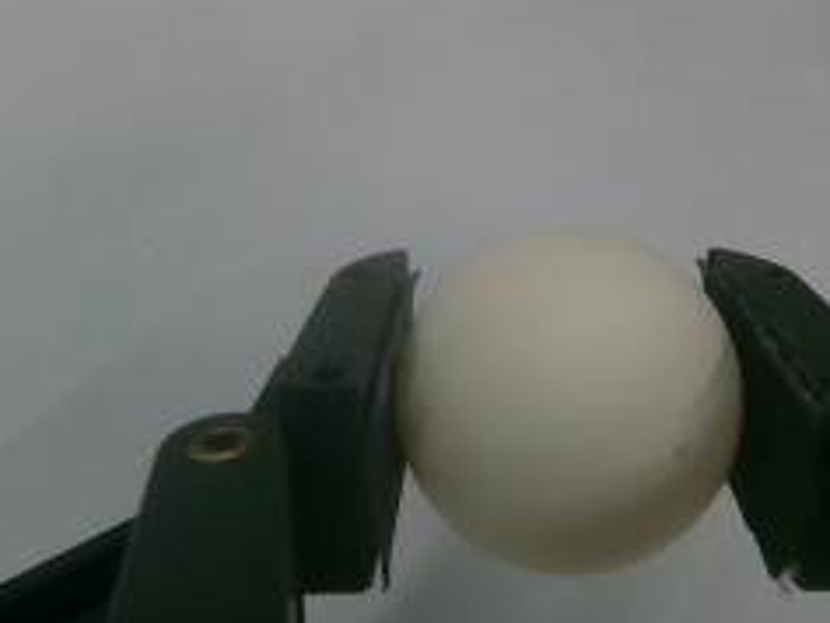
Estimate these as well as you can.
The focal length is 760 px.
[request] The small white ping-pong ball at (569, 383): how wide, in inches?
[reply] approximately 1.3 inches
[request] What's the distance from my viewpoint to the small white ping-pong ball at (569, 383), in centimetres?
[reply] approximately 6.8 centimetres
